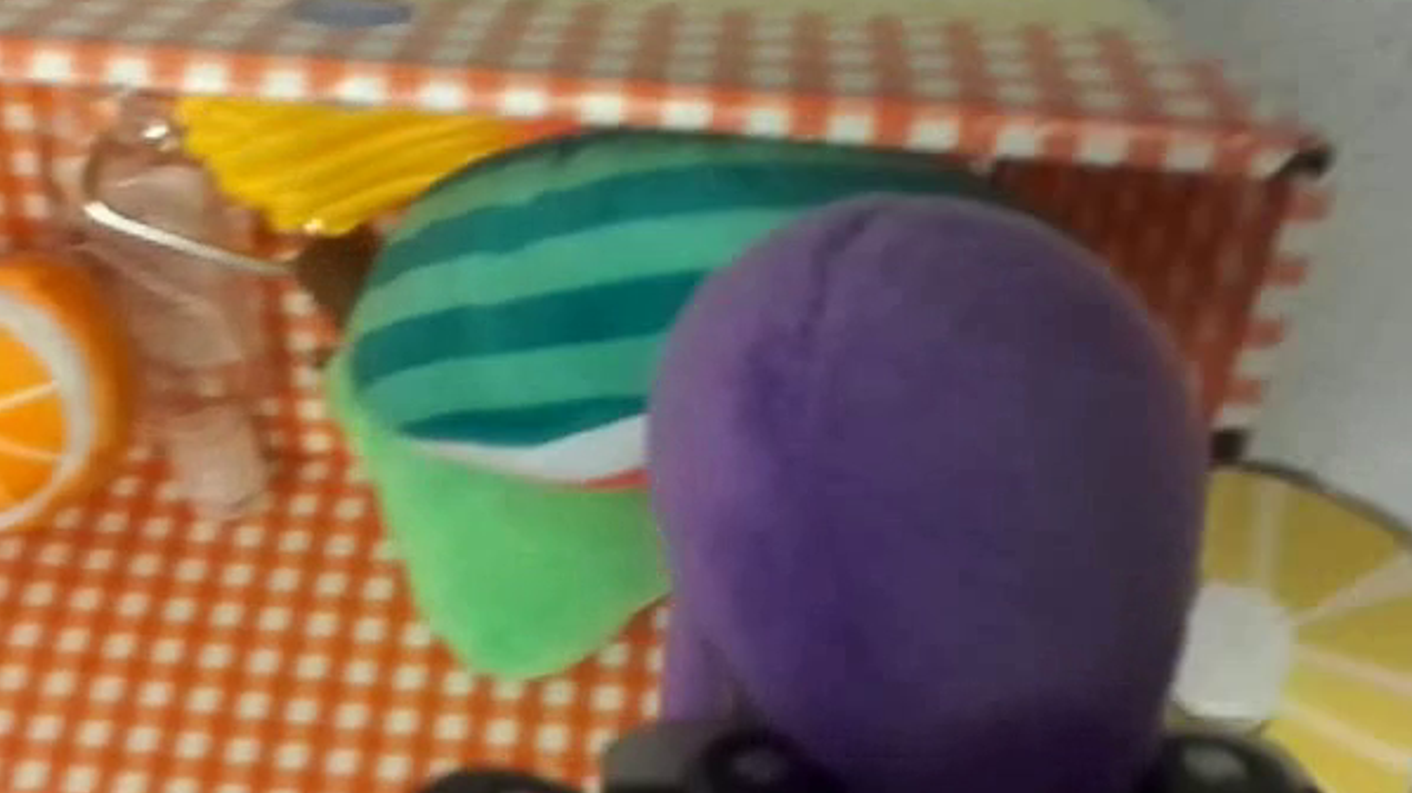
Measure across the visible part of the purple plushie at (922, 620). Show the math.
Physical span ≈ 3.9 cm
Edge pixels: (670, 571), (1175, 670)
Span in the image = sqrt((1175 - 670)^2 + (670 - 571)^2) = 515 px
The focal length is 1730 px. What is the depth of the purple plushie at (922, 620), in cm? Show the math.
Depth = focal length * physical span / span in the image = 1730 * 3.9 / 515 = 13.1 cm
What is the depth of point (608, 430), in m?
0.23
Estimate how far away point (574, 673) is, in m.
0.37
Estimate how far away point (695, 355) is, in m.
0.14
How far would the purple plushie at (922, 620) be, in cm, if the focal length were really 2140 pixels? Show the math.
Depth = focal length * physical span / span in the image = 2140 * 3.9 / 515 = 16.2 cm
